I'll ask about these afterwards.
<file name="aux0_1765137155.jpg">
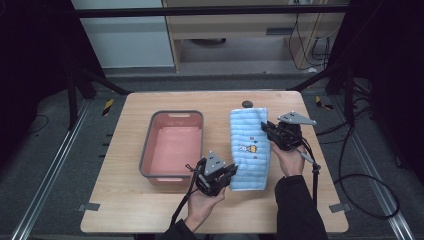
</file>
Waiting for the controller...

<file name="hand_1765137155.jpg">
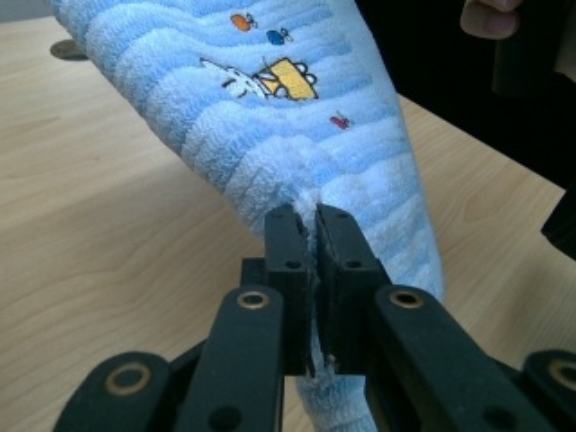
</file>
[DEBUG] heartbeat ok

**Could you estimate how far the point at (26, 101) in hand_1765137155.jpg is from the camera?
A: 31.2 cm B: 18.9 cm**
A: 31.2 cm

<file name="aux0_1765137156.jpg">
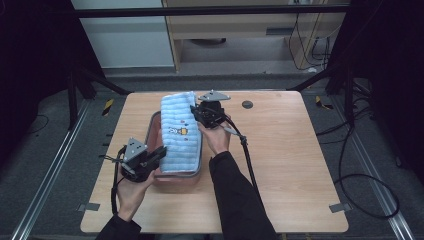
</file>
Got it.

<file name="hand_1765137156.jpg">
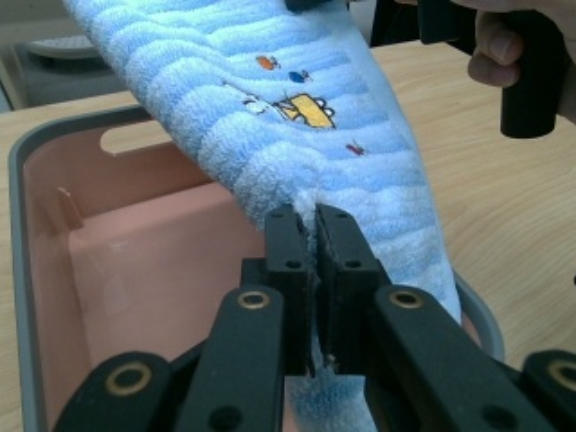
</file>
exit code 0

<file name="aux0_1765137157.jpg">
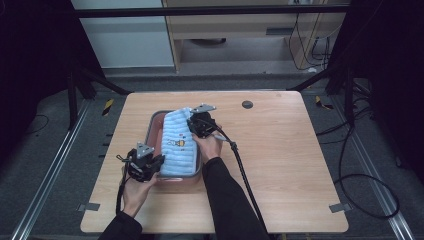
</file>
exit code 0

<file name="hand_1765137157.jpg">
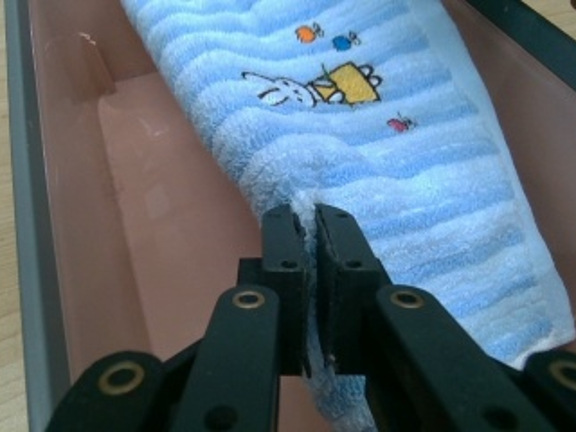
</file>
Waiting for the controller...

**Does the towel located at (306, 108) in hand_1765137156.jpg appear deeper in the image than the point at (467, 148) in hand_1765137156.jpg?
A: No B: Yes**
A: No

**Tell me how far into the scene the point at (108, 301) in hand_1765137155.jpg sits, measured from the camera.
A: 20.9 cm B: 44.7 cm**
A: 20.9 cm

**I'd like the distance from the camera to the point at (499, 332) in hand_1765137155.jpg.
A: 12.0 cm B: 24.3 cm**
B: 24.3 cm

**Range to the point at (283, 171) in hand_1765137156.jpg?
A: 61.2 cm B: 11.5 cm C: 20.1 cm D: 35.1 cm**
B: 11.5 cm

